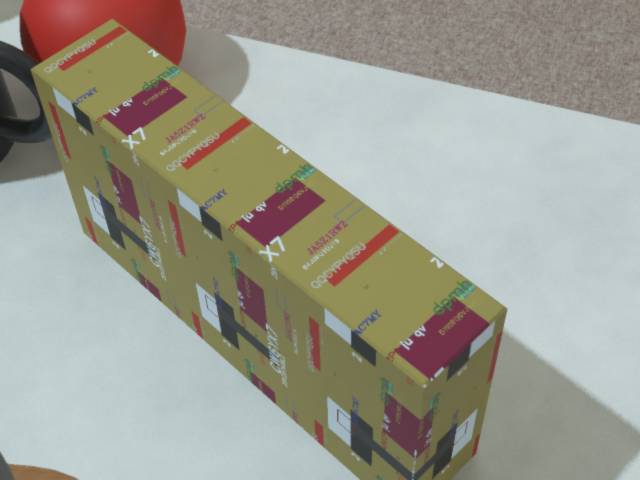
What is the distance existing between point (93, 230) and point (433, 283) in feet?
0.55

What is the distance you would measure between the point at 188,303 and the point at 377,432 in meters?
0.10

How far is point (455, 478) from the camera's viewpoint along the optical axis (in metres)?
0.36

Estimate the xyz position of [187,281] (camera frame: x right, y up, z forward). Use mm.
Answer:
(-46, -14, 367)

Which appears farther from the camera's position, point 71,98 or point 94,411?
point 94,411

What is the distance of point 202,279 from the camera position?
354mm

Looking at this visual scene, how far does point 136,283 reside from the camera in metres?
0.41

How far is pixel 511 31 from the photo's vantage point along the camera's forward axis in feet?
5.64

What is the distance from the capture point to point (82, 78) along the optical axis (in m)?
0.35

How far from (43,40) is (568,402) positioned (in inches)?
9.76

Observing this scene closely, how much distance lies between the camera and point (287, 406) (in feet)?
1.21

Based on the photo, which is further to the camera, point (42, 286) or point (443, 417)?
point (42, 286)

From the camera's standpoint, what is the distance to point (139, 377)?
38.6 centimetres

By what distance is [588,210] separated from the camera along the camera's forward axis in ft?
1.41

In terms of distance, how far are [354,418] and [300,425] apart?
4.7cm

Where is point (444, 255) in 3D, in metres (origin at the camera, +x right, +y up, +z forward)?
(0.049, -0.006, 0.416)

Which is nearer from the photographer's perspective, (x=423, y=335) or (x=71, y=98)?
(x=423, y=335)
